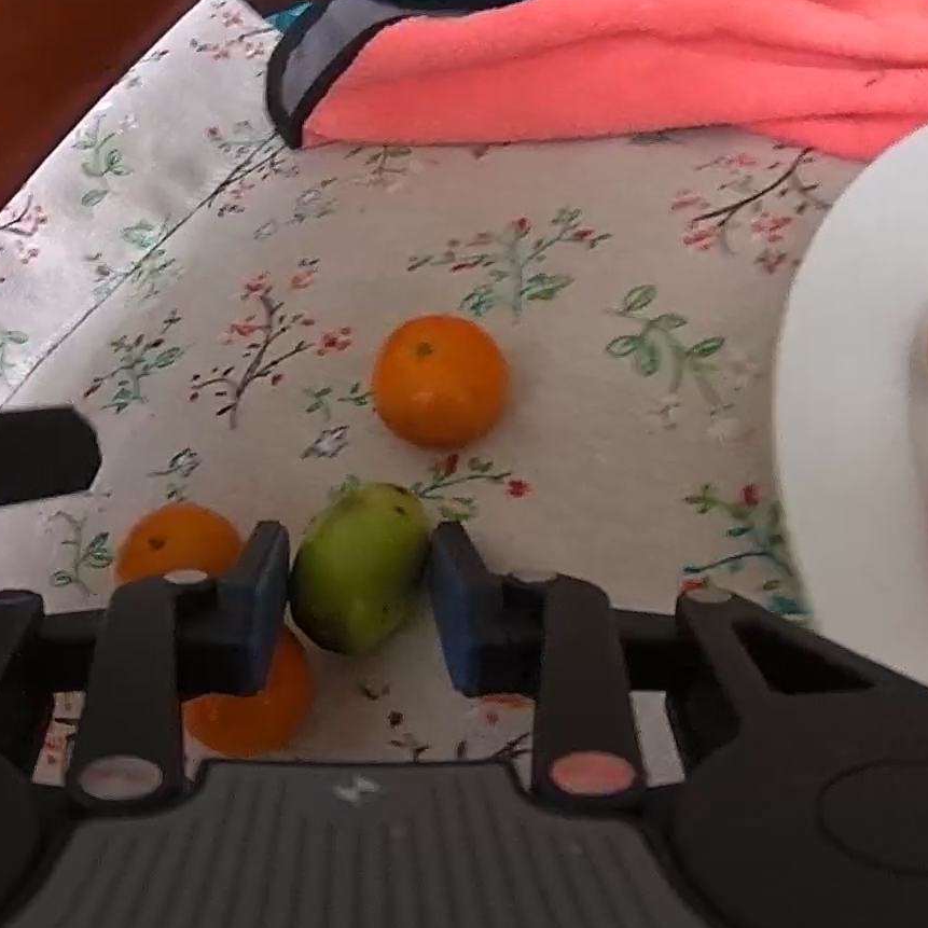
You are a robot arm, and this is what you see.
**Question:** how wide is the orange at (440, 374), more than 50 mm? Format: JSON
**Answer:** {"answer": false}

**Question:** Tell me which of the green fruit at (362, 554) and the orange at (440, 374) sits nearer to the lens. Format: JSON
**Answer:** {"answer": "green fruit"}

